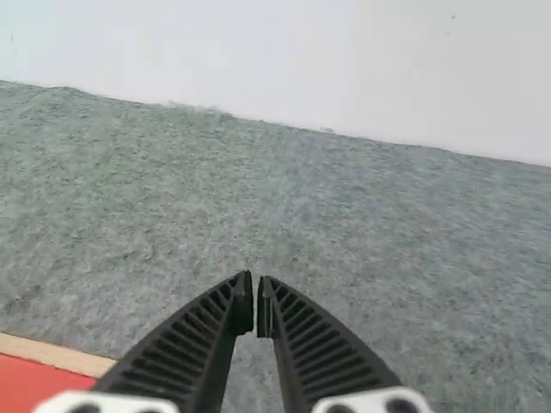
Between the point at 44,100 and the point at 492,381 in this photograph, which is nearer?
the point at 492,381

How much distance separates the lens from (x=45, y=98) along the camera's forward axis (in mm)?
480

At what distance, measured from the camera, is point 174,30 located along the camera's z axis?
421 millimetres

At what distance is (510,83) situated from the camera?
15.08 inches

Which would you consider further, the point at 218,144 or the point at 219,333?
the point at 218,144

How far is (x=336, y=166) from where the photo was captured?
1.302 feet

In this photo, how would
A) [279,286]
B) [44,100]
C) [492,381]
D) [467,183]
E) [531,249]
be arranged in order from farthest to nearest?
[44,100] → [467,183] → [531,249] → [492,381] → [279,286]

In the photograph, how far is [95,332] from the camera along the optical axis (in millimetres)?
248

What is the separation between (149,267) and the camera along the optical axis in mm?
294

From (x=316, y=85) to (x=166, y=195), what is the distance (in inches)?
8.10

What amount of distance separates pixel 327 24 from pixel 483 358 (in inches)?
12.37

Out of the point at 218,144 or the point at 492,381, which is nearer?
the point at 492,381

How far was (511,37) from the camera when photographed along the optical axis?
13.91 inches

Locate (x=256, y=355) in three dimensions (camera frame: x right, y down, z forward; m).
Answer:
(-0.009, 0.091, 0.236)

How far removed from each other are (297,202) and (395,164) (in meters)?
0.121

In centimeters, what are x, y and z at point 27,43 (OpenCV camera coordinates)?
(-29.4, -19.4, 47.3)

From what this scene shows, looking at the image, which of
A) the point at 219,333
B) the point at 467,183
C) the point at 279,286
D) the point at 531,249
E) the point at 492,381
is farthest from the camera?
the point at 467,183

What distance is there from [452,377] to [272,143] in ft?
0.901

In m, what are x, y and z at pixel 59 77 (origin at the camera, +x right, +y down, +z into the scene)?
(-0.268, -0.161, 0.497)

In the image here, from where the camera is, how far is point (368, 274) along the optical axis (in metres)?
0.298

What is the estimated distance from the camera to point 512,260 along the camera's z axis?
313mm

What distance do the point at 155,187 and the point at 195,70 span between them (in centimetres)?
16.8

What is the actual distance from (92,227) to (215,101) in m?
0.219
